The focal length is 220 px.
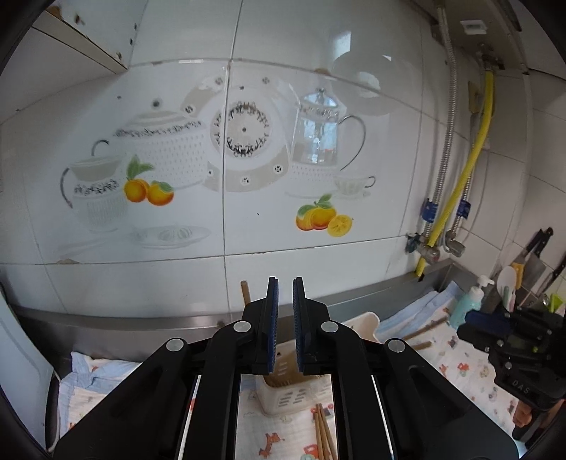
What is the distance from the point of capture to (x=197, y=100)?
0.646 feet

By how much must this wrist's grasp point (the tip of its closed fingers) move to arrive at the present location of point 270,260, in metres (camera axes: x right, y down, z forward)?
(-0.021, 0.012, 0.186)

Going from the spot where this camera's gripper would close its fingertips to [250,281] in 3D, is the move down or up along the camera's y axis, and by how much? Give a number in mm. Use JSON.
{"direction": "down", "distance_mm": 45}

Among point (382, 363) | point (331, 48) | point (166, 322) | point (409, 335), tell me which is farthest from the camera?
point (409, 335)

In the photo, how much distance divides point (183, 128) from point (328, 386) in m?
0.38

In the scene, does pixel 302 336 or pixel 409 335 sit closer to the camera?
pixel 302 336

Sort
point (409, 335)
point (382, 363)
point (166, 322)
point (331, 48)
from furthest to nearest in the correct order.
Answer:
point (409, 335) → point (166, 322) → point (331, 48) → point (382, 363)

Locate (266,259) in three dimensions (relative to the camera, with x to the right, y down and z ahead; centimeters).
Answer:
(-2.7, 4.4, 31.4)

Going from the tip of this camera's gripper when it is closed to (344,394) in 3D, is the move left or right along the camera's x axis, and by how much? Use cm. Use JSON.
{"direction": "right", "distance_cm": 1.7}

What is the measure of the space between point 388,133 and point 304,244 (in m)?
0.22

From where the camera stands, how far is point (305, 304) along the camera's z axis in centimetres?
9.4

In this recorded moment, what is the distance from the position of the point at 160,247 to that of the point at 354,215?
0.29 meters

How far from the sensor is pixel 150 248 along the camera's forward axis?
9.70 inches

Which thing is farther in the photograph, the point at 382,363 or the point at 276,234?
the point at 276,234

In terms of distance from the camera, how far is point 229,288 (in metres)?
0.31

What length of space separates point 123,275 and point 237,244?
179 millimetres

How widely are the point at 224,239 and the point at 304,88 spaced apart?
0.718ft

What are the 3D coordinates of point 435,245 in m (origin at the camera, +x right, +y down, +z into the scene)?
(0.391, 0.042, 0.468)

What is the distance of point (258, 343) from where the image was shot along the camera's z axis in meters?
0.07

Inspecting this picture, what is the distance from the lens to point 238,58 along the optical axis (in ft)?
0.62

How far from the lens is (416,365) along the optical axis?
2.09 inches

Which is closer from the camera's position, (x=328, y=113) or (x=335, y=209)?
(x=328, y=113)

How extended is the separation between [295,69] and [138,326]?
17.02 inches

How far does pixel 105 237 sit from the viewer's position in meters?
0.22

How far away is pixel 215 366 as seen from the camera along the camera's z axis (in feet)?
0.19

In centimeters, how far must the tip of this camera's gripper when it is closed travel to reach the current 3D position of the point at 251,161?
17.0

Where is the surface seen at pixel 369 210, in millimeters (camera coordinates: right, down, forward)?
(139, -30, 344)
